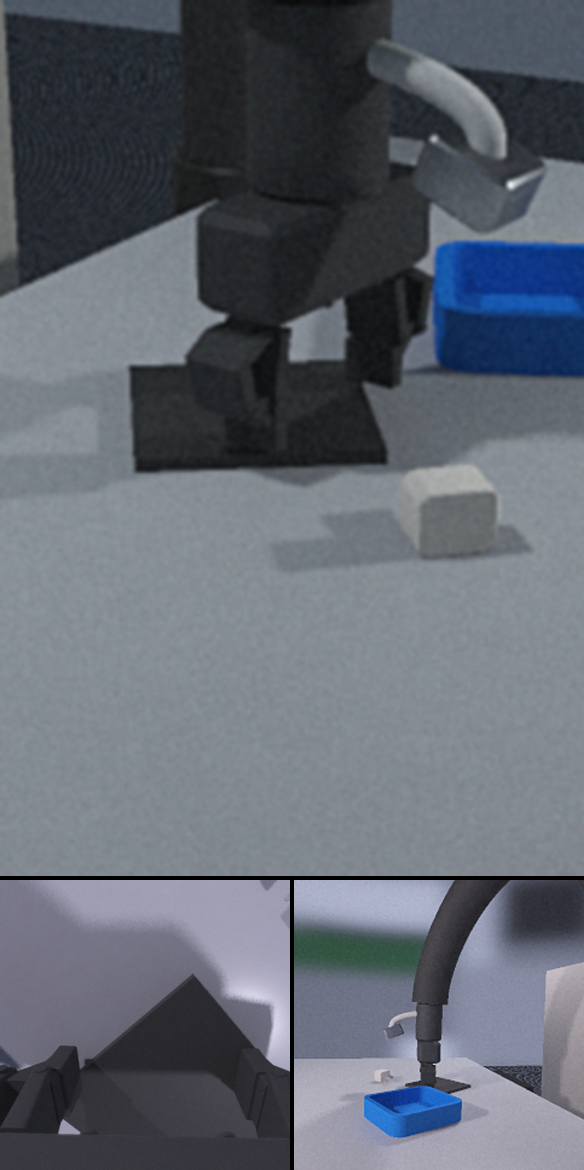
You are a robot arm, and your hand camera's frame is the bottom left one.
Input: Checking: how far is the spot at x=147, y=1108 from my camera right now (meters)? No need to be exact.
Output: About 0.13 meters.
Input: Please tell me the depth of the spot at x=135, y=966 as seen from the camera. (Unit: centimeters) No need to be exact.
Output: About 11 centimeters.
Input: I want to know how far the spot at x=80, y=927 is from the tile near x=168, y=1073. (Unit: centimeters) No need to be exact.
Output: About 8 centimeters.
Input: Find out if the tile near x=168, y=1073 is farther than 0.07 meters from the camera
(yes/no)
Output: Yes.
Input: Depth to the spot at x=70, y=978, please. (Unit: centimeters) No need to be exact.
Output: About 11 centimeters.
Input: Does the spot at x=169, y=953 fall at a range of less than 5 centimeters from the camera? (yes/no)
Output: No.
